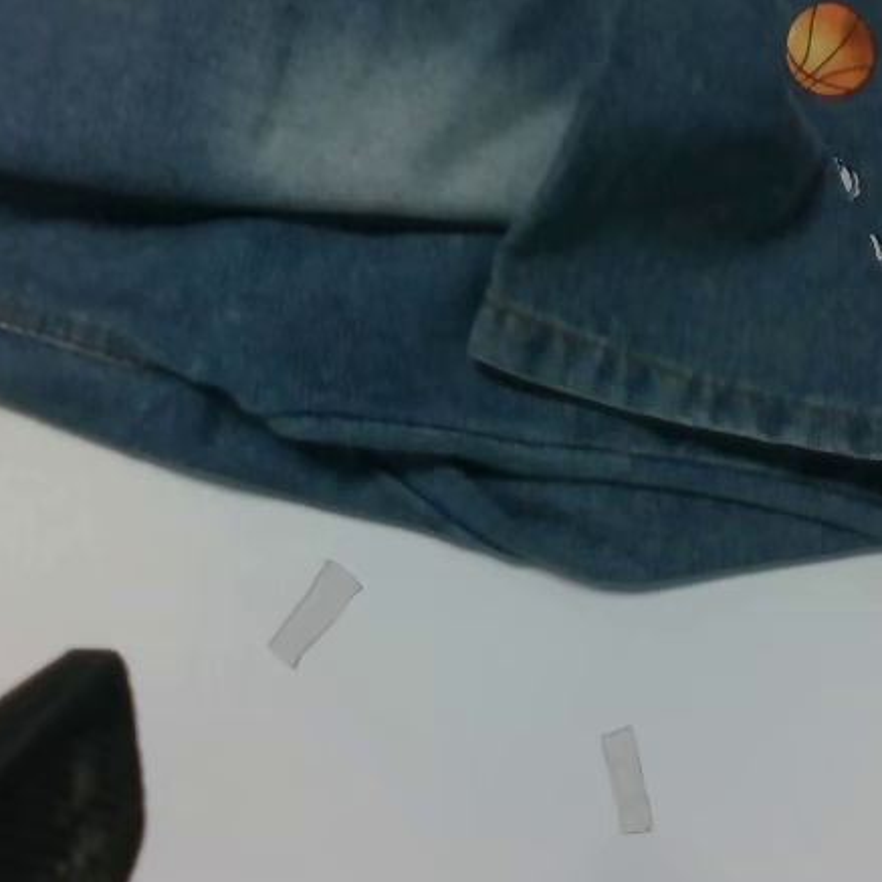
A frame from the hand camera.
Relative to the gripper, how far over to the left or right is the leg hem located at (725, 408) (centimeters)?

4.1 cm right

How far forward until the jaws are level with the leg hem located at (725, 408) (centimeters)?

20.3 cm

